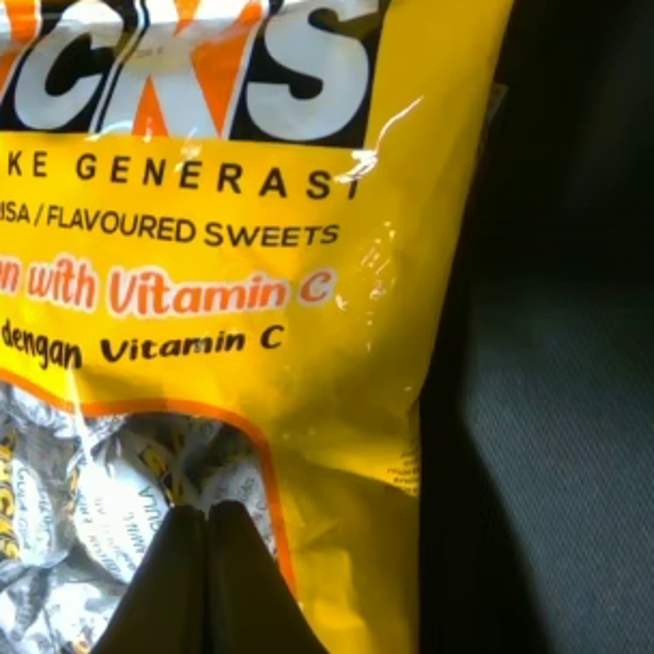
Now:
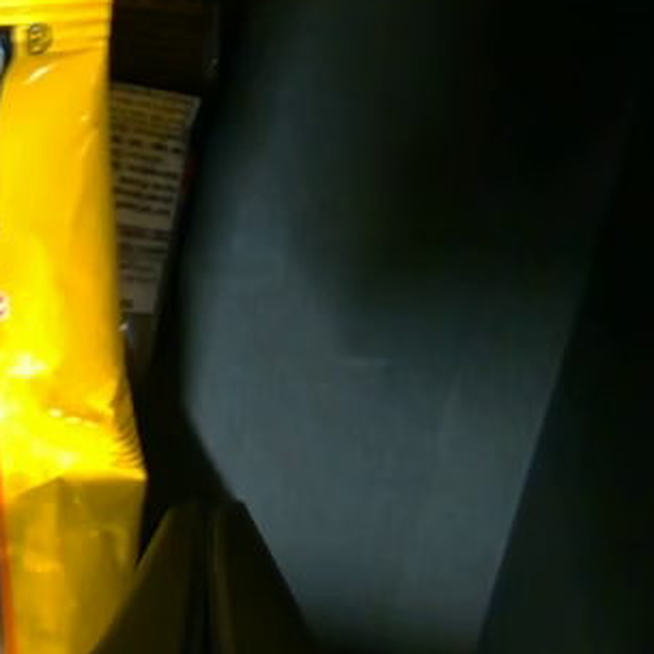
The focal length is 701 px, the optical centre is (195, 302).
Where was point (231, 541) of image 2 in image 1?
on the gripper
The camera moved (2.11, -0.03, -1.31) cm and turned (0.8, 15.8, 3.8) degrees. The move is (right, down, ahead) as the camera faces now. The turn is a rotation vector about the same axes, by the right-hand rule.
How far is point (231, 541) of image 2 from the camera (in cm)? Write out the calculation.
Same point in image 1: it moves with the camera, so can't triangulate
Depth ~ 7.9 cm
